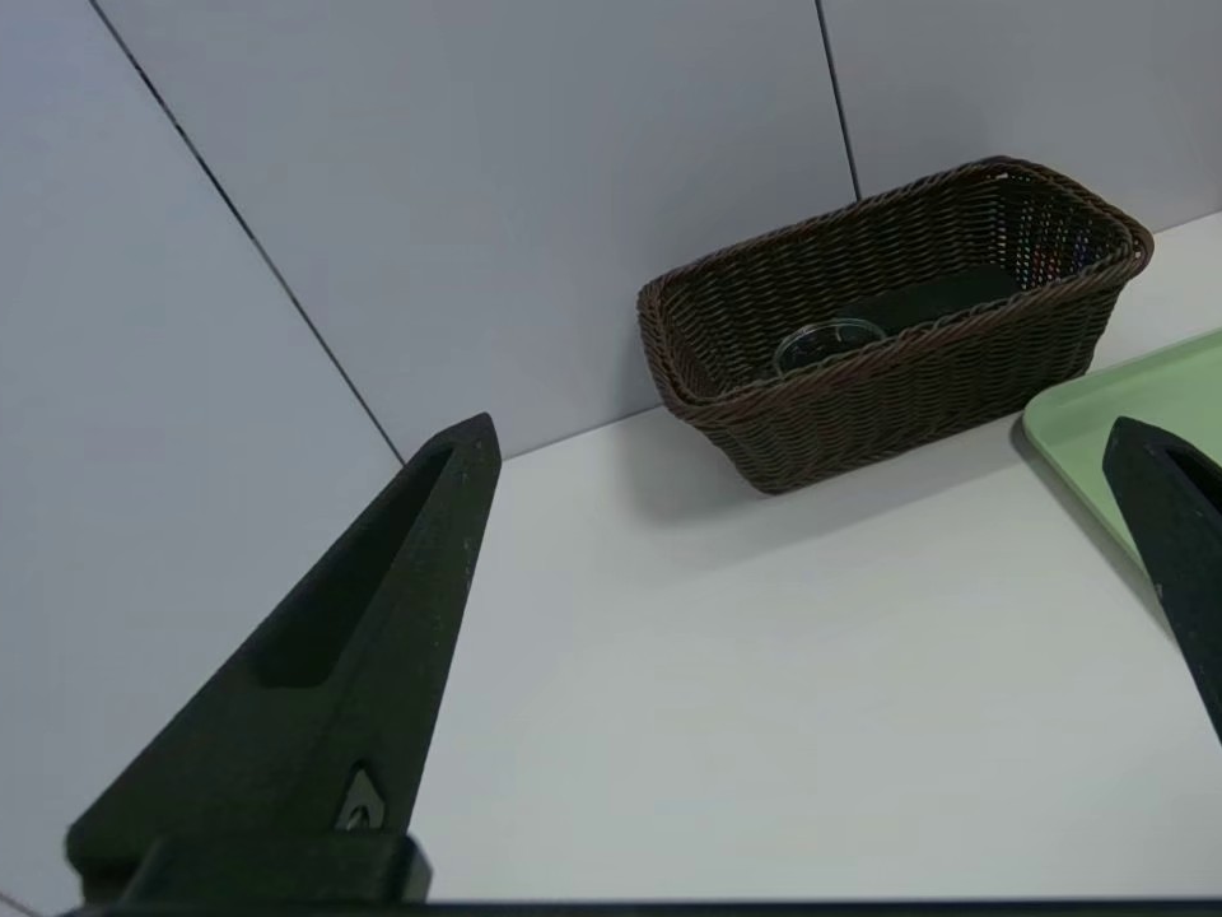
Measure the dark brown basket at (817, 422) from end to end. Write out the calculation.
Physical size ≈ 28.8 cm
Edges: (664, 402), (1148, 233)
Apparent size = √((1148 − 664)² + (402 − 233)²) = 513 px
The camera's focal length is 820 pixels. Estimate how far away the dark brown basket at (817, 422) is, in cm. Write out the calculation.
Distance from the camera = focal length × physical size ÷ apparent size = 820 × 28.8 ÷ 513 = 46.0 cm
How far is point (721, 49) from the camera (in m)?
0.53
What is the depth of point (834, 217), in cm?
59.3
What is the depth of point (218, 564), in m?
0.44
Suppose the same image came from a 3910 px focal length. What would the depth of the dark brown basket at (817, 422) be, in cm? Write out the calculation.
Distance from the camera = focal length × physical size ÷ apparent size = 3910 × 28.8 ÷ 513 = 219.5 cm
